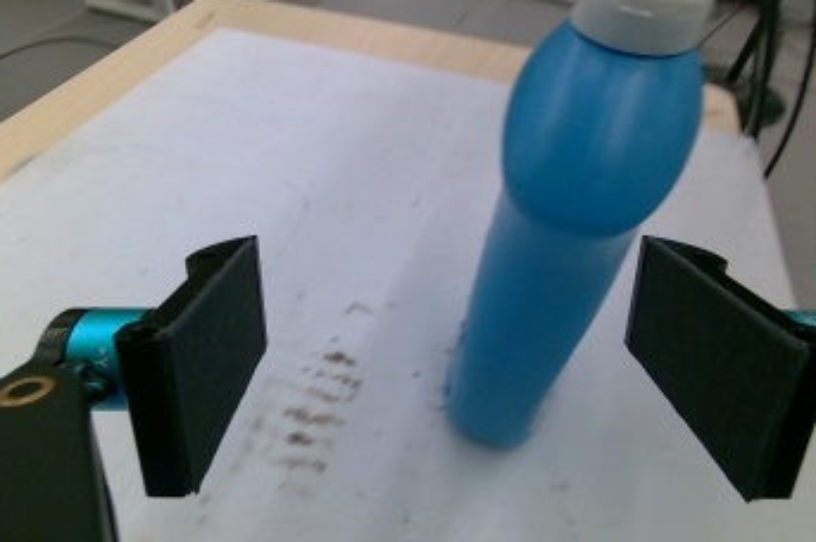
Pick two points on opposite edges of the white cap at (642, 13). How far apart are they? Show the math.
True size ≈ 2.8 cm
Edge pixels: (574, 13), (707, 13)
Apparent size = 707 - 574 = 133 px
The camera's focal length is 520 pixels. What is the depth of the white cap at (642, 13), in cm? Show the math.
Distance = focal length × true size / apparent size = 520 × 2.8 / 133 = 10.9 cm
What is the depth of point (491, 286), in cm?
16.8
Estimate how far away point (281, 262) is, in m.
0.304
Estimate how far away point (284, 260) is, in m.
0.306
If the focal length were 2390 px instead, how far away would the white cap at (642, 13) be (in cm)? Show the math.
Distance = focal length × true size / apparent size = 2390 × 2.8 / 133 = 50.3 cm
